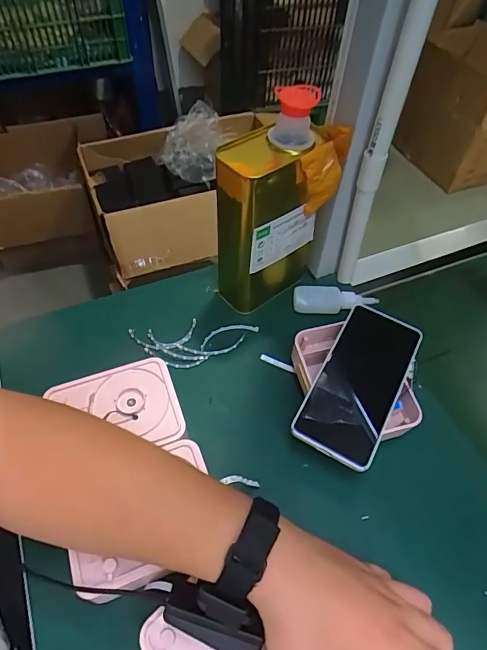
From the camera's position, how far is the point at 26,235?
4.550 feet

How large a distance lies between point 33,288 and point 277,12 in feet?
3.89

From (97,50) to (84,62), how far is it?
5.5 centimetres

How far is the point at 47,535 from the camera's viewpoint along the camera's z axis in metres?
0.32

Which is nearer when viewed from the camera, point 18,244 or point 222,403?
point 222,403

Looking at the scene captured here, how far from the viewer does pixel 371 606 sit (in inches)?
11.15

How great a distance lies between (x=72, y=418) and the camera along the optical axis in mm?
348

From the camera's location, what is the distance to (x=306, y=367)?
0.48 m

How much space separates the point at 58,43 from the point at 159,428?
51.28 inches

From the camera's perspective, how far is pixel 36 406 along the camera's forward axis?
34.9 centimetres

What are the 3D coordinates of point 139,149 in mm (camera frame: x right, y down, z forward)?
(-333, -561, 1383)

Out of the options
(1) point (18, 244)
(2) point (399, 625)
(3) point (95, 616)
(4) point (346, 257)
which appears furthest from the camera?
(1) point (18, 244)

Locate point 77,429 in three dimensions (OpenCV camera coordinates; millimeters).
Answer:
(-130, 82, 338)

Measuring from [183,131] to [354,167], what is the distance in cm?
110.3

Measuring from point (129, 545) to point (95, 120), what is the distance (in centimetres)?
159.0

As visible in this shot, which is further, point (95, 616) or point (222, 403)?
point (222, 403)

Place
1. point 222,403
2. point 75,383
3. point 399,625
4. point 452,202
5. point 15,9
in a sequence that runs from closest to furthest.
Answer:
point 399,625 < point 75,383 < point 222,403 < point 15,9 < point 452,202

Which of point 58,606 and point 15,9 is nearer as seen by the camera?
point 58,606

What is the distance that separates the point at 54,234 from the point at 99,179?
0.28m

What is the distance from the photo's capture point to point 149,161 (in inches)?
55.57

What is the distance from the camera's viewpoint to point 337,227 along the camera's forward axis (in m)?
0.51

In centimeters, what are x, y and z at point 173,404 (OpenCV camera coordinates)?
(-7.0, 7.9, 42.9)

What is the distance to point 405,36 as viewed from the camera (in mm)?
341
